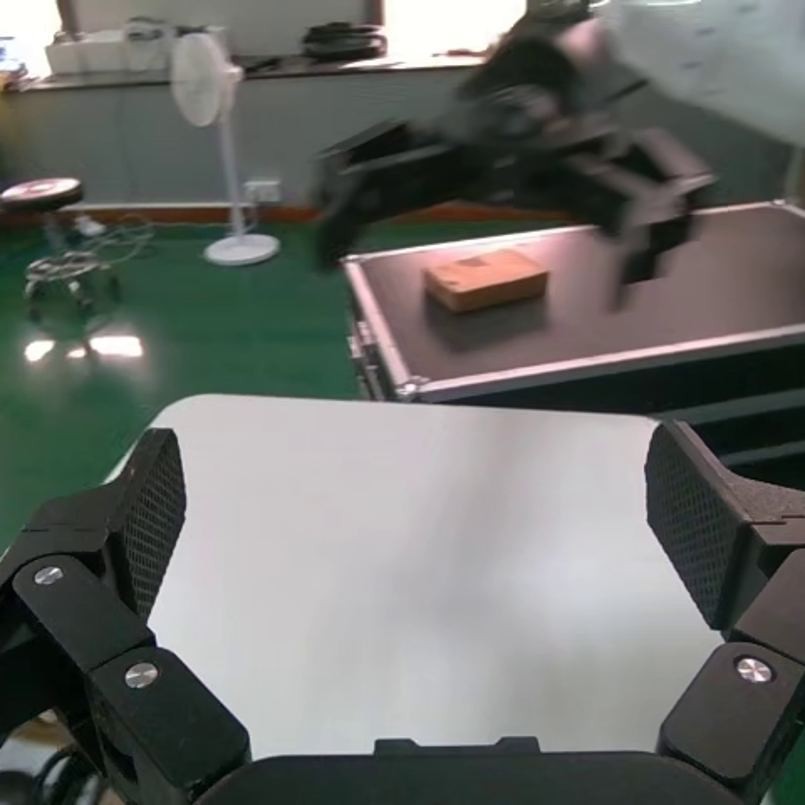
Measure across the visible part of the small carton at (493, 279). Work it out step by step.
Physical size: about 26.0 cm
Edges: (429, 294), (544, 268)
Apparent size = sqrt((544 - 429)^2 + (294 - 268)^2) = 118 px
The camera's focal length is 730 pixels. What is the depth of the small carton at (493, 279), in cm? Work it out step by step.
Depth = focal length * physical size / apparent size = 730 * 26.0 / 118 = 160.8 cm
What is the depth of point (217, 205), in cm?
333.3
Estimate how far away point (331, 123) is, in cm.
306.8
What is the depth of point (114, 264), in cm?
300.7
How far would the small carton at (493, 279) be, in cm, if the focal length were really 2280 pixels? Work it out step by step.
Depth = focal length * physical size / apparent size = 2280 * 26.0 / 118 = 502.4 cm
